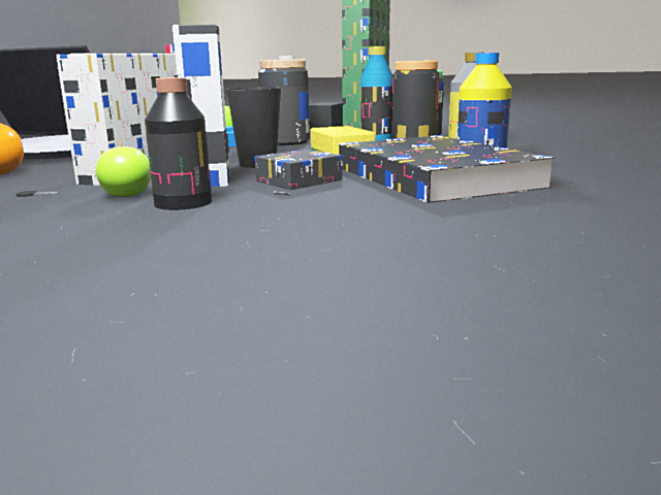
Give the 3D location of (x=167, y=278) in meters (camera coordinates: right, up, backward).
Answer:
(-0.113, -0.022, -0.394)

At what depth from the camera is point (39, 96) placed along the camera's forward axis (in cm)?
119.8

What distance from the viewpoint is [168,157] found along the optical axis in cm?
56.5

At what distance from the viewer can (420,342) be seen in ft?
0.984

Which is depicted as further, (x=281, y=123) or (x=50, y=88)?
(x=50, y=88)

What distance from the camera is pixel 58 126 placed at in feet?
4.100

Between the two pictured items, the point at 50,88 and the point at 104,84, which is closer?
the point at 104,84

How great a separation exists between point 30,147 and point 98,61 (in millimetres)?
459

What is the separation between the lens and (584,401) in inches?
9.74

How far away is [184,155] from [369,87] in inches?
20.21

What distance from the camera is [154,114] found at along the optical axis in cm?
56.0

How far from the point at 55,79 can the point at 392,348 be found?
111.4 centimetres

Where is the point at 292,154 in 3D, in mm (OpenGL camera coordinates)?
(-47, 117, -716)

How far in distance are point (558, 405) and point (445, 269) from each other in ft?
0.549

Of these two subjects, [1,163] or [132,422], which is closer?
[132,422]

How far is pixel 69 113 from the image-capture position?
2.269 feet

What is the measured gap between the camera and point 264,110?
78.2 centimetres
